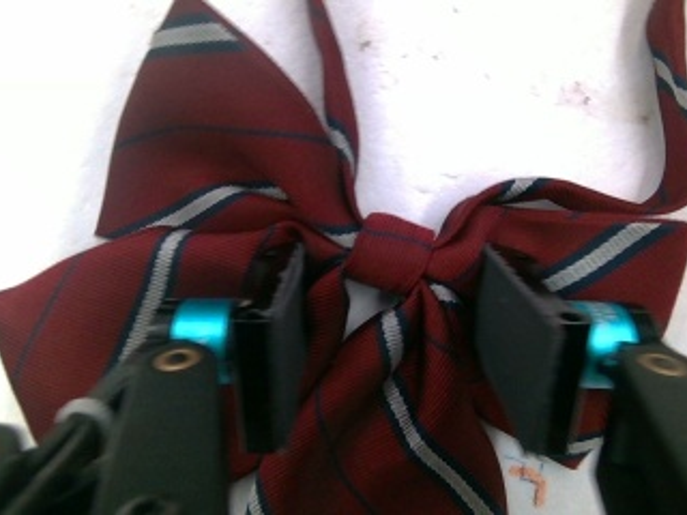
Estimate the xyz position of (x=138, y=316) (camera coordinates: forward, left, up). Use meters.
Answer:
(0.086, 0.038, -0.011)

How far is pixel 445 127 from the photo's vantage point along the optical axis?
115 mm

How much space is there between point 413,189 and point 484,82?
0.107 ft

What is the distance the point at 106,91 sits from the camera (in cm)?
11.6

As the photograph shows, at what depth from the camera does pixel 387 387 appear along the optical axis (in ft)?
0.317

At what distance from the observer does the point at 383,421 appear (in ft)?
0.324

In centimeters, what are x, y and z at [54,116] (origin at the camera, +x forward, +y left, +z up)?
(11.6, 7.2, 3.5)

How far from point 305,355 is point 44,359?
0.049 meters

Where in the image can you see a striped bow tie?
[374,258]

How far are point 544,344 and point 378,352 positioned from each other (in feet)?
0.100

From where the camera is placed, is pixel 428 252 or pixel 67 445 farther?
pixel 428 252

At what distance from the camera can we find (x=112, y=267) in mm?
85

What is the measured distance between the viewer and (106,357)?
8.7 cm

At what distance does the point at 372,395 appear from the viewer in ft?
0.318

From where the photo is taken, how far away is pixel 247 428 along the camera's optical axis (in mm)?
71

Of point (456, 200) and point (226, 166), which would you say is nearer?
point (226, 166)

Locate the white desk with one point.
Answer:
[492, 97]

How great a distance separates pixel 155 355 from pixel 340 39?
8.9 centimetres

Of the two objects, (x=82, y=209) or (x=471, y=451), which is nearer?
(x=471, y=451)
